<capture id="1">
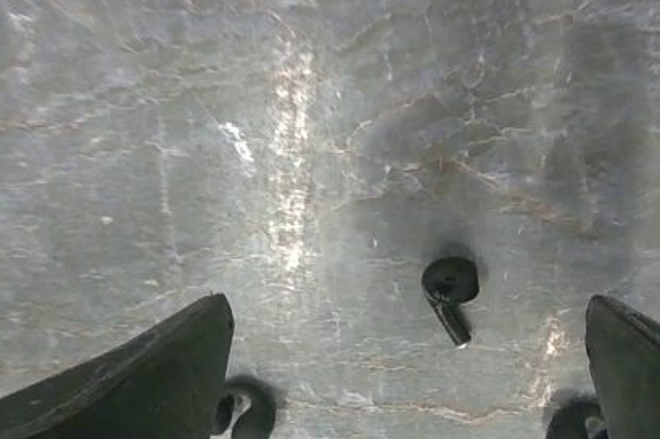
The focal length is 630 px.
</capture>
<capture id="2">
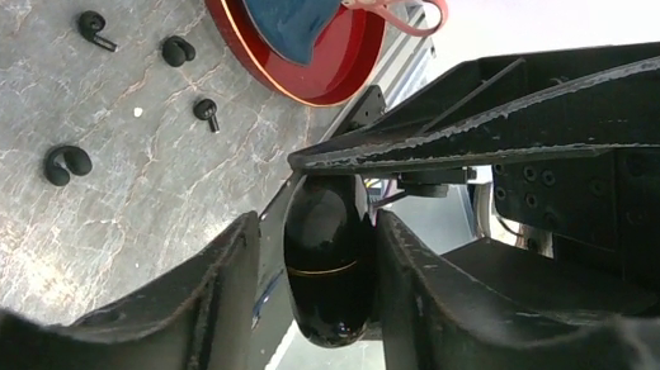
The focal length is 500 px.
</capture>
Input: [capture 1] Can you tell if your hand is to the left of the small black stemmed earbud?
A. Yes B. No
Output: B
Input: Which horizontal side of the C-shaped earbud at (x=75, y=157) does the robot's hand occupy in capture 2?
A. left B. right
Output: B
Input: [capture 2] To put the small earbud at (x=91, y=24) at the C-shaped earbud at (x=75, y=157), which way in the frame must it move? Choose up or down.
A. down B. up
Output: A
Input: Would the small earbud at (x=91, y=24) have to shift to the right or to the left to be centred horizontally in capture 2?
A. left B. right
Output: B
